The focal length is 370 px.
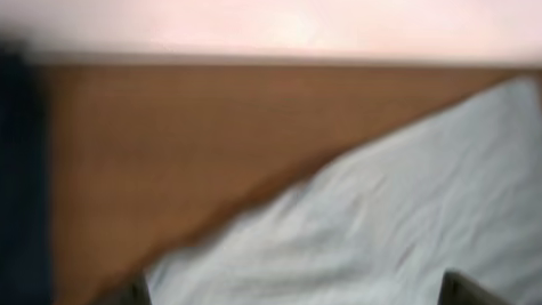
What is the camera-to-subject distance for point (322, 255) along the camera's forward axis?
0.824ft

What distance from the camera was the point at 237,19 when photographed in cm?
25.4

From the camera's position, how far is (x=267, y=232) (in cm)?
24.9

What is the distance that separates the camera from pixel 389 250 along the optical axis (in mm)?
259

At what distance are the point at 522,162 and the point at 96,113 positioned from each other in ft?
1.072

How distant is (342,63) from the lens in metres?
0.288

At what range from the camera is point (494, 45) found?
29.0 cm

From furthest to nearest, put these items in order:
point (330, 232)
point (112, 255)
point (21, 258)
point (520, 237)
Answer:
point (520, 237), point (330, 232), point (112, 255), point (21, 258)

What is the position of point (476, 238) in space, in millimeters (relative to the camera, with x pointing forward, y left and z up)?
(272, -158, -66)

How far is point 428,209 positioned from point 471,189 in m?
0.043

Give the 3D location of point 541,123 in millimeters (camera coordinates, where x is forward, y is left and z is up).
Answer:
(305, -236, 25)

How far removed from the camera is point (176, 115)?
0.847 feet

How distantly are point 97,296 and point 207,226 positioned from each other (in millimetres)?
75

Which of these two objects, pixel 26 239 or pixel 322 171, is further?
pixel 322 171

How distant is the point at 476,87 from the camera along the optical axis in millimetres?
302

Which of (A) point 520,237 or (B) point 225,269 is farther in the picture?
(A) point 520,237

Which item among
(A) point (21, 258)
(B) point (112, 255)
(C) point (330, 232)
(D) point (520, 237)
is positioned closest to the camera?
(A) point (21, 258)

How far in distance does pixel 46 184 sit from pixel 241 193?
0.113 meters

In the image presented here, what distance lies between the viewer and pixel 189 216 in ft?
0.803

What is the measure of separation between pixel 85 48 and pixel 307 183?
17.7 cm

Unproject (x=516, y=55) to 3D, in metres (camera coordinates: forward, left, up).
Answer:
(0.303, -0.211, 0.083)

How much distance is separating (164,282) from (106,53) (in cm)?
15.8
